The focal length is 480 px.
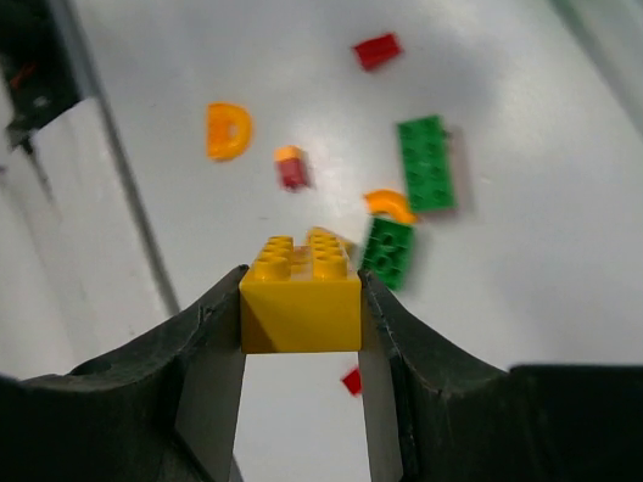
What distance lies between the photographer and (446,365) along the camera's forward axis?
0.250ft

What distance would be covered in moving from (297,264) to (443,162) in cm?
19.7

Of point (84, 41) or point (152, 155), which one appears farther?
point (84, 41)

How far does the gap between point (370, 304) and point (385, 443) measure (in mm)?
38

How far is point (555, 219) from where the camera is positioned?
1.032ft

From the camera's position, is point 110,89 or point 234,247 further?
point 110,89

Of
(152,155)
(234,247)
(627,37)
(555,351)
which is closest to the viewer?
(627,37)

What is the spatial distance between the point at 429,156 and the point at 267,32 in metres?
0.186

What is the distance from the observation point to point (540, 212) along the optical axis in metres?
0.319

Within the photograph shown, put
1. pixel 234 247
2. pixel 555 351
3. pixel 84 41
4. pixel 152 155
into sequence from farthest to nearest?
pixel 84 41
pixel 152 155
pixel 234 247
pixel 555 351

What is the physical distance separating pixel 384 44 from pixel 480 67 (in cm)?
7.1

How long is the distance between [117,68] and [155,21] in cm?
6.1

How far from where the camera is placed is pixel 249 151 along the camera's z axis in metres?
0.403

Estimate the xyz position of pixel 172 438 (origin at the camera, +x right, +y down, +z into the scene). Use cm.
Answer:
(-2.2, 2.9, 7.2)

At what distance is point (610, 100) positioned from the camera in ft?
0.991

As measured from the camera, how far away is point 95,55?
0.472 metres

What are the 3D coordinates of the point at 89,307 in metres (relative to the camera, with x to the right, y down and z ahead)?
(-0.227, 0.065, 0.468)

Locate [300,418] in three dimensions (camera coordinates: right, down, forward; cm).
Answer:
(-1.7, 14.0, 38.5)

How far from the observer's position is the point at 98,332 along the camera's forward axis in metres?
0.462

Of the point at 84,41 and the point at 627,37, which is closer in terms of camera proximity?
the point at 627,37

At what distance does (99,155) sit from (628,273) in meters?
0.453

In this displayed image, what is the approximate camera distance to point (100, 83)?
1.539ft

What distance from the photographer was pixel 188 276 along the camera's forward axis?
426 mm
